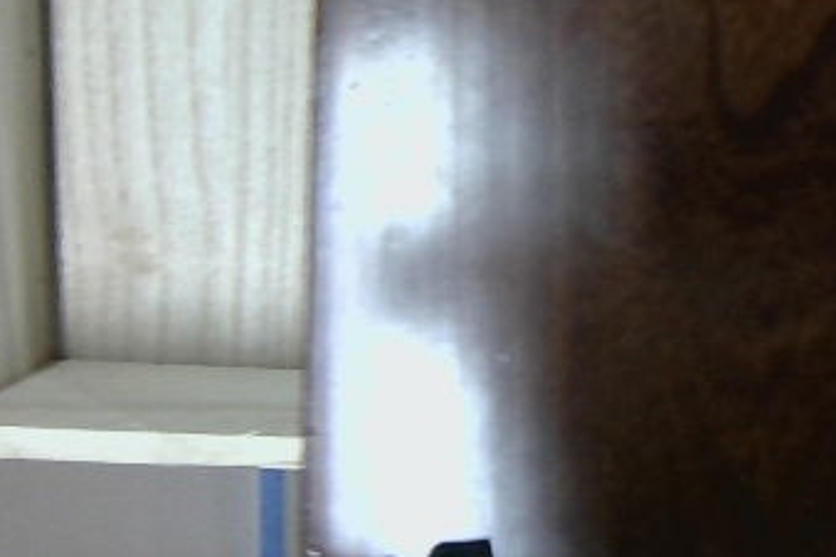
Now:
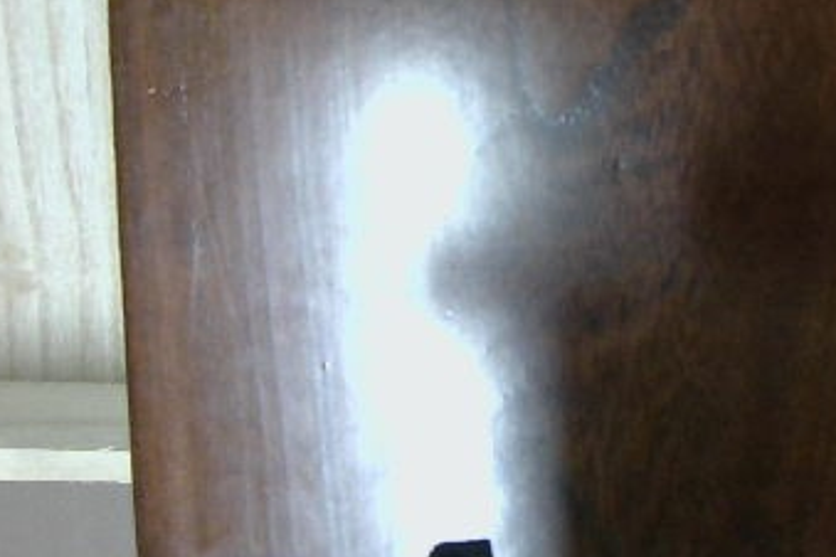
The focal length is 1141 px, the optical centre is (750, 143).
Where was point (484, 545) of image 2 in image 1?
on the gripper
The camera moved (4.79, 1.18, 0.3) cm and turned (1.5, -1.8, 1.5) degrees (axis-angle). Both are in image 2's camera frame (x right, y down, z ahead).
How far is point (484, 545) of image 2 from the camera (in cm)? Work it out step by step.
Match in image 1: it moves with the camera, so can't triangulate
Estimated depth ≈ 14.4 cm
